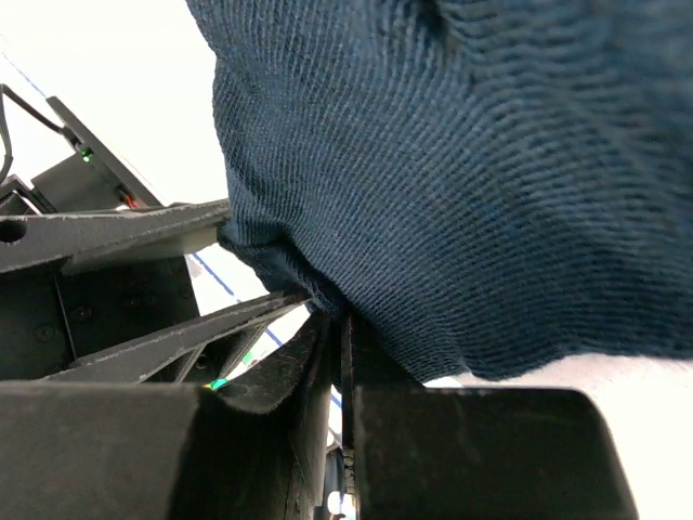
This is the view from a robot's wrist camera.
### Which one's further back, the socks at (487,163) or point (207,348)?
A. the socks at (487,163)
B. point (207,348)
B

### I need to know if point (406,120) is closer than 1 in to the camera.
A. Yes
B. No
B

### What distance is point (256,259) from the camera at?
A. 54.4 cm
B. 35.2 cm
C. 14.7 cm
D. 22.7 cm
C

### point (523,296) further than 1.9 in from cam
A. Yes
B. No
A

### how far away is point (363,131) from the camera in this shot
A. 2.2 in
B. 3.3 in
B

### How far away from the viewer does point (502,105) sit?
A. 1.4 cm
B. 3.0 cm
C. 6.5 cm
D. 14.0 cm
C

